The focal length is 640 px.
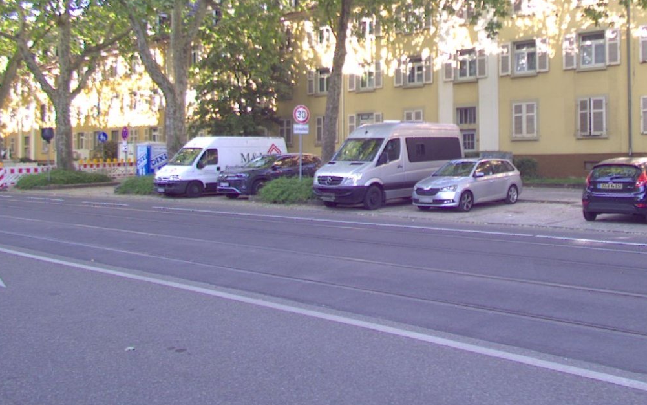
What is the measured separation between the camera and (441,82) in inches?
1285

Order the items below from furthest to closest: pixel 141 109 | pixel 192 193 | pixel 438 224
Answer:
1. pixel 141 109
2. pixel 192 193
3. pixel 438 224

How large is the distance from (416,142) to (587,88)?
11450 mm

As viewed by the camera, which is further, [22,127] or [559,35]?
[22,127]

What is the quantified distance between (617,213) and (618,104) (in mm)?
14453

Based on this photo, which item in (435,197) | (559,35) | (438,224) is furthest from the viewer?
(559,35)

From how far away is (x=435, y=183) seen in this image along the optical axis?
58.7ft

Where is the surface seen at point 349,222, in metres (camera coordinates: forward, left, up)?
(15.19, -0.64, -0.45)

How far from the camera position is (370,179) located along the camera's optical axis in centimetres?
1872

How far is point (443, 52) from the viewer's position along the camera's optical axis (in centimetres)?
3240

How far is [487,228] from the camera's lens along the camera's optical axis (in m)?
13.8

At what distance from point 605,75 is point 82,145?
4805cm

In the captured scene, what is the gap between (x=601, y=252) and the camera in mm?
9098

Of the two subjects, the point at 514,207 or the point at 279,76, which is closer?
the point at 514,207

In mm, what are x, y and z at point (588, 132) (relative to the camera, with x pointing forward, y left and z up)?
(26970, -11625, 2925)

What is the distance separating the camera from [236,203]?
2342cm

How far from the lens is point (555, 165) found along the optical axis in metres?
28.4

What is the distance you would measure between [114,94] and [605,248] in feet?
171

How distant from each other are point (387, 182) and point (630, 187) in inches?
295

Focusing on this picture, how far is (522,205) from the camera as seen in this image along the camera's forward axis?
19336 mm

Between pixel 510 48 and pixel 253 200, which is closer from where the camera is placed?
pixel 253 200

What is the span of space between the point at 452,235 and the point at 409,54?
24.1 meters

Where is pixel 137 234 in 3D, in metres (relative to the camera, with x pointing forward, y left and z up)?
(13.17, 3.54, -0.57)
